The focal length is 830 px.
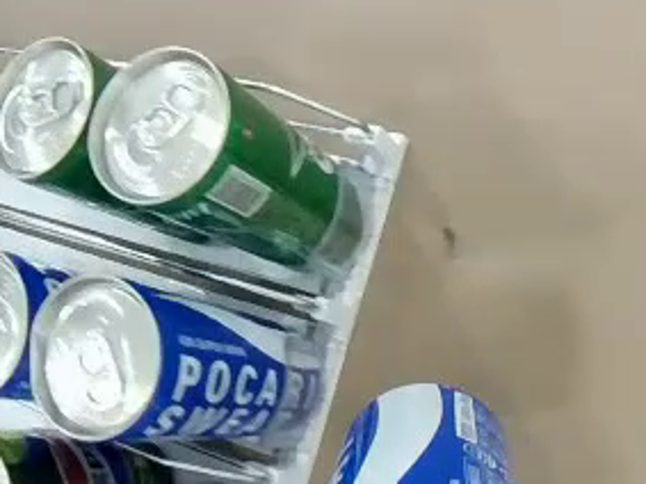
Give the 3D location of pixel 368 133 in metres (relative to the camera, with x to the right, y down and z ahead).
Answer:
(0.019, -0.048, 0.358)

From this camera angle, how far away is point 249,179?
0.269 m

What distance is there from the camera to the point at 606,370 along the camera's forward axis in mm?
326

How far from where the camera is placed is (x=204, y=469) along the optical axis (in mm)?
349

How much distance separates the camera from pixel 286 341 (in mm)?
340

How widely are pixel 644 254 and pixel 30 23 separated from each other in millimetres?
387

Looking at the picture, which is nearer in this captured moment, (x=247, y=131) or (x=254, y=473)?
(x=247, y=131)

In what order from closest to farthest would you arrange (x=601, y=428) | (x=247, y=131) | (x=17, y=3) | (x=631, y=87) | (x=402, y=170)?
(x=247, y=131)
(x=601, y=428)
(x=631, y=87)
(x=402, y=170)
(x=17, y=3)

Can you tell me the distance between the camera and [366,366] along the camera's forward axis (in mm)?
366

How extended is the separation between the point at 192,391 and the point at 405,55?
20.5cm

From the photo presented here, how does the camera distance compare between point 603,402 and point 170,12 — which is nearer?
point 603,402

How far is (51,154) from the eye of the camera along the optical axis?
0.899 ft

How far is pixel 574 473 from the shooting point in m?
0.322

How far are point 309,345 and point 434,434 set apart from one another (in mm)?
186

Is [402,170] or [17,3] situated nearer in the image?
[402,170]

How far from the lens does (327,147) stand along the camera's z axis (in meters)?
0.396

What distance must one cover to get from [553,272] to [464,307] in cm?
4.2

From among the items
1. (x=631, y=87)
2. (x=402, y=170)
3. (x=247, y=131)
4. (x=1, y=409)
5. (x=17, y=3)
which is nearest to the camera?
(x=247, y=131)

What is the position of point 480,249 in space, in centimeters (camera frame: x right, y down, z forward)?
(6.9, 0.3, 35.7)

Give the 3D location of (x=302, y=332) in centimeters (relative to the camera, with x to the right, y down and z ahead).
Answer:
(-0.9, 4.0, 37.0)

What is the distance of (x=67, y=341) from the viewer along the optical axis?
254mm

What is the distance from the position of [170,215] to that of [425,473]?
0.142 metres

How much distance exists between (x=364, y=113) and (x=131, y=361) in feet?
0.628
